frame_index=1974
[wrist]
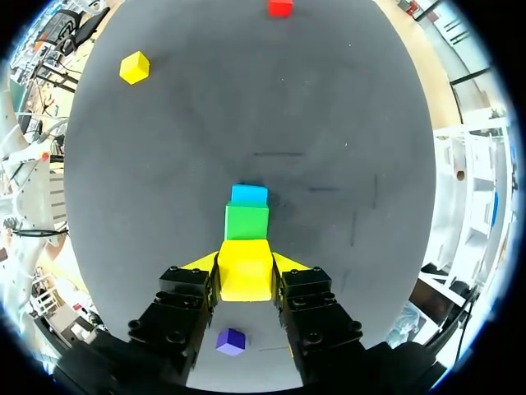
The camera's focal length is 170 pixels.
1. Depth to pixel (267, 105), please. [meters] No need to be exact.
about 0.17 meters
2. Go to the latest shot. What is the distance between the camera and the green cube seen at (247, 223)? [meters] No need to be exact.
about 0.12 meters
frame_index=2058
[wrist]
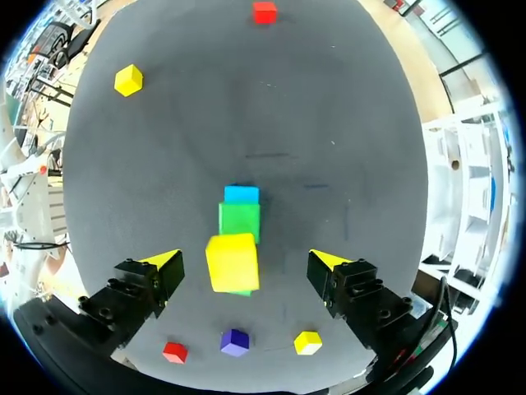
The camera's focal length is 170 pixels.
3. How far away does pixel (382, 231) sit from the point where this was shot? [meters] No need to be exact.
about 0.19 meters
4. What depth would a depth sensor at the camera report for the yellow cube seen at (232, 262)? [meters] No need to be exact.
about 0.10 meters
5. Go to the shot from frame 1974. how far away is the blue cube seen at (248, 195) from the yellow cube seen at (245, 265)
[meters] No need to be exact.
about 0.07 meters
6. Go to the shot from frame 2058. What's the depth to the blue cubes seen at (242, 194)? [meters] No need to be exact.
about 0.15 meters
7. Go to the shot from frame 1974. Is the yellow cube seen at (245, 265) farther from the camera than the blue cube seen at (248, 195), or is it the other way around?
the blue cube
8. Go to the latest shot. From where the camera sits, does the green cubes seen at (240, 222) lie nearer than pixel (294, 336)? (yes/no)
yes
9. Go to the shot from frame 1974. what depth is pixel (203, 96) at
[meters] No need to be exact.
about 0.16 meters
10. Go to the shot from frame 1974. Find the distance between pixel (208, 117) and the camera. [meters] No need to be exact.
about 0.17 meters
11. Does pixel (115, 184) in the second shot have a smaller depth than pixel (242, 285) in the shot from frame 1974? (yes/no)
no
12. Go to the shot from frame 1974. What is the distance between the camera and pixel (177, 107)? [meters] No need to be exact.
about 0.17 meters
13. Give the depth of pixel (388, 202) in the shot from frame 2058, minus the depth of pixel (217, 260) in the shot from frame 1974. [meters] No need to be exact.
0.10 meters
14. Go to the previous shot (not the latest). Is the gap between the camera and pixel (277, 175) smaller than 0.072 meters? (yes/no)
no
